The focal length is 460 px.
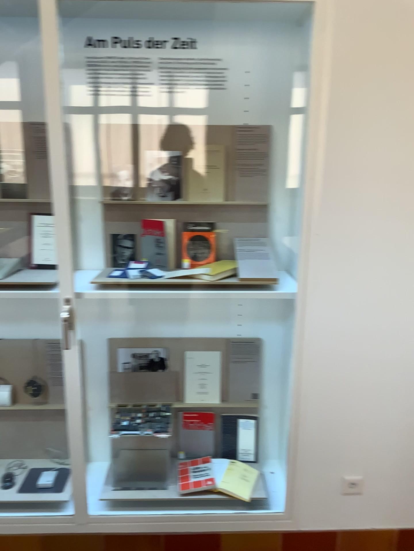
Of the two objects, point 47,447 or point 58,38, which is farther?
point 47,447

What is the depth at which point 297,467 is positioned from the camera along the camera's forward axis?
1856 mm

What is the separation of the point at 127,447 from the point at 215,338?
0.72 meters

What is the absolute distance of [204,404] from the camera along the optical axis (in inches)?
84.6

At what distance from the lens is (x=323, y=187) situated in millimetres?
1598

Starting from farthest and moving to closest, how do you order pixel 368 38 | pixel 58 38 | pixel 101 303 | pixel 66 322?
pixel 101 303 → pixel 58 38 → pixel 66 322 → pixel 368 38

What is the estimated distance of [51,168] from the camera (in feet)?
6.10

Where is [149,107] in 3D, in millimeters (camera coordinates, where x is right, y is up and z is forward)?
(-237, 670, 1890)

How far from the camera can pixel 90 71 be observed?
1850 mm

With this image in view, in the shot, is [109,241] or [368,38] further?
[109,241]

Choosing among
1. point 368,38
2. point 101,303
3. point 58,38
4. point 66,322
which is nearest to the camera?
point 368,38

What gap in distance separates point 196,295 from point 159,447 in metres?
0.84

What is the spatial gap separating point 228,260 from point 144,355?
616 mm

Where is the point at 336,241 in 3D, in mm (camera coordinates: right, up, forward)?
(469, 102, 1646)

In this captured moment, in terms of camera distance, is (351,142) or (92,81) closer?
(351,142)

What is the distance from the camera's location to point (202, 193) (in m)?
1.94

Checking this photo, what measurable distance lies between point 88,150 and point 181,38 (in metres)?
0.59

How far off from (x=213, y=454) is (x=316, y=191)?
1.35 meters

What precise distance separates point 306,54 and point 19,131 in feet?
3.89

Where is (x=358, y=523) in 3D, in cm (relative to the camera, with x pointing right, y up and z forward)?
(64, -107, 193)

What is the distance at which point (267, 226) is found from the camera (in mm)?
1993

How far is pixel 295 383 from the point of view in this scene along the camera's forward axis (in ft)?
5.81

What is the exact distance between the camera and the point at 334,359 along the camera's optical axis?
69.2 inches
